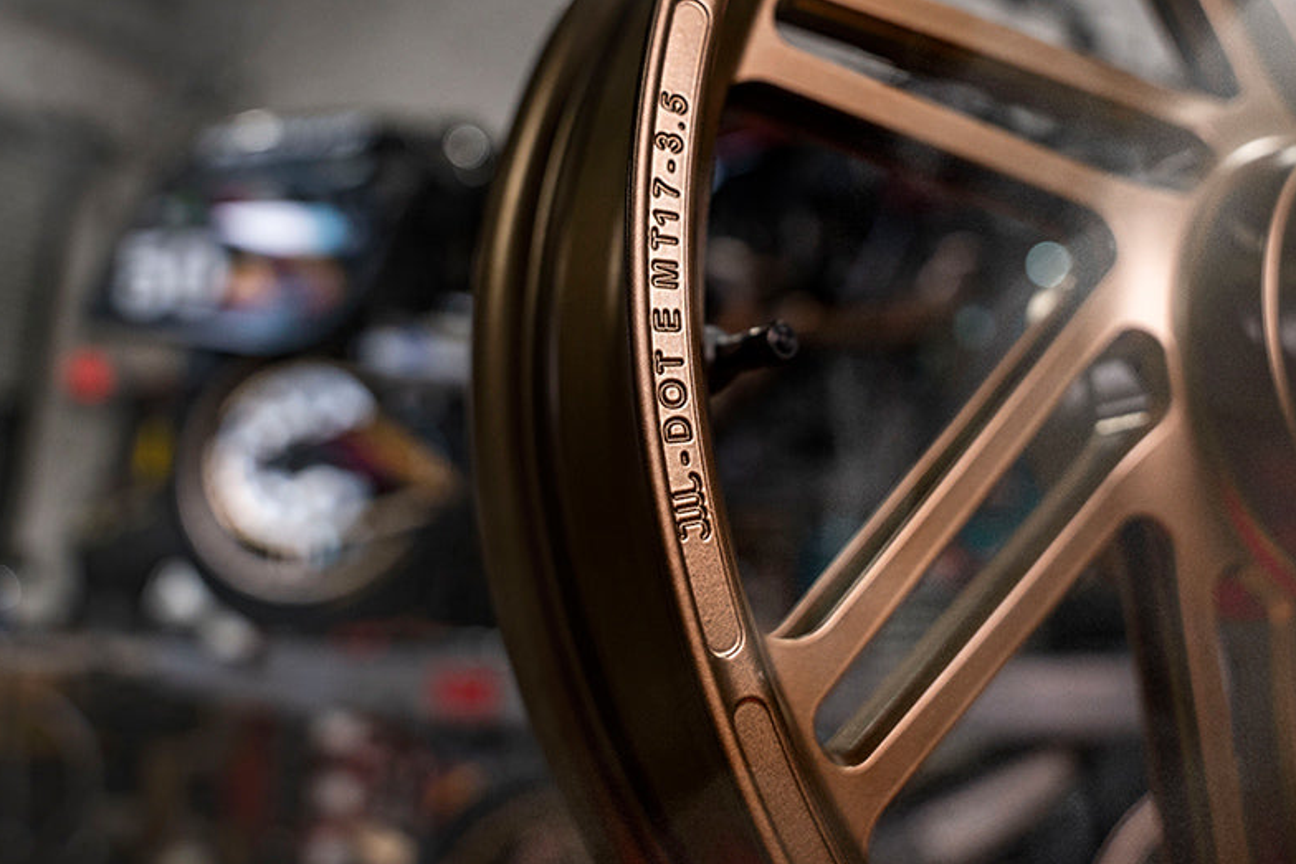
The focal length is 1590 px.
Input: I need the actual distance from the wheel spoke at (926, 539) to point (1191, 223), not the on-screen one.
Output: 14.6 centimetres
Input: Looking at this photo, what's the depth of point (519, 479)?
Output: 42.3 centimetres
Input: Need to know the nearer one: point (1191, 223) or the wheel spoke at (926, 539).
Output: the wheel spoke at (926, 539)
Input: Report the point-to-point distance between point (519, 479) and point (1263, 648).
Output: 24.7 centimetres
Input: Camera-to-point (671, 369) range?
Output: 35.7 centimetres
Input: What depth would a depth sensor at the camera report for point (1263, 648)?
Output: 50.2 centimetres
